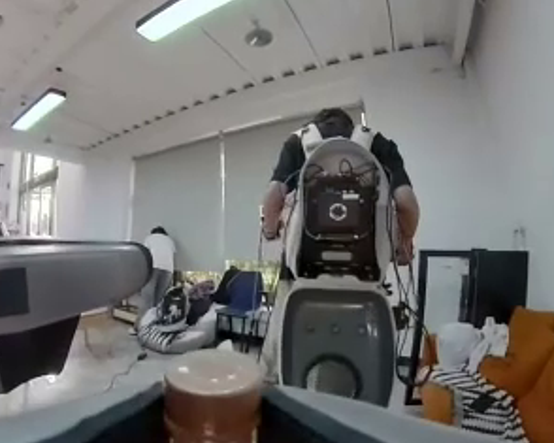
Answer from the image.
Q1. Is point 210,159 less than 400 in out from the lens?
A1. yes

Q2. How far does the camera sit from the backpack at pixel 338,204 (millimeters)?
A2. approximately 925 mm

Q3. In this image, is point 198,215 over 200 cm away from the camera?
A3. yes

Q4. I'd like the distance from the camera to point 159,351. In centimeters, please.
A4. approximately 273.0 cm

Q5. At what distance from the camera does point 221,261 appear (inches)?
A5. approximately 150.4 in

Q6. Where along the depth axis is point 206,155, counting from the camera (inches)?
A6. approximately 158.7 in

